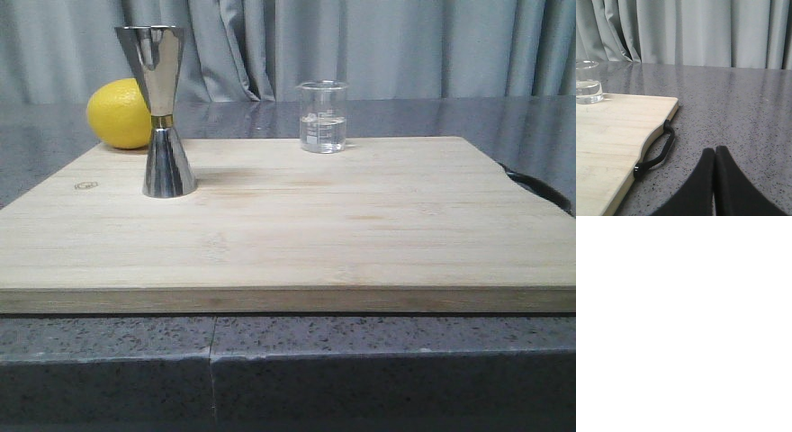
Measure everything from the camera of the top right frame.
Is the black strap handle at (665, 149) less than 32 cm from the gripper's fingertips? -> Yes
